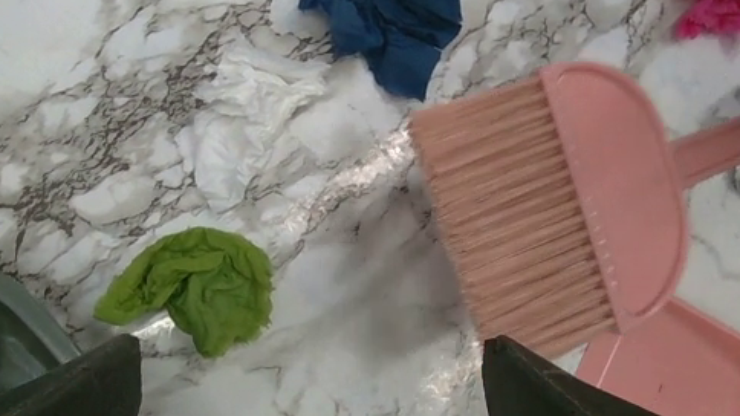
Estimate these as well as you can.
Sweeping your eyes across the image from right to left, which do you reach first, the thin pink handle or the green scrap at <205, 276>?
[1] the thin pink handle
[2] the green scrap
1
Which side of the blue scrap at <392, 9>, left or right as the camera sees it, would you poke so that it slides closer to the thin pink handle?
[1] left
[2] right
1
If the green scrap at <205, 276> were spun around to face directly away from the pink dustpan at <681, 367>, which side of the picture would it be facing, left or right?
[1] left
[2] right
1
If this image were rotated a full 360 degrees, on which side of the pink dustpan would the blue scrap at <392, 9> be, right or left?
[1] right
[2] left
2
